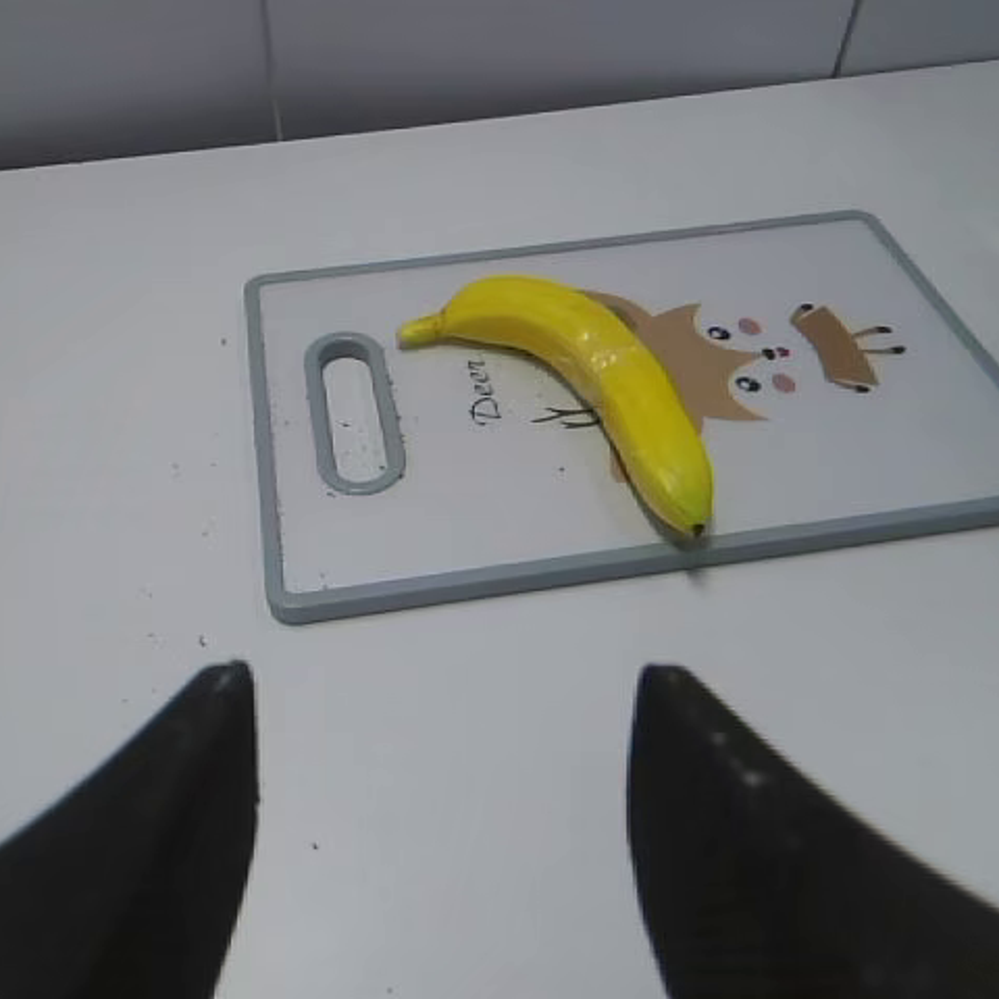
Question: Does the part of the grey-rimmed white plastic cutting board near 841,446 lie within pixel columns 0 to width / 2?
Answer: no

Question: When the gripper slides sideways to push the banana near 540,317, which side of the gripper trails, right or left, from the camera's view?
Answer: left

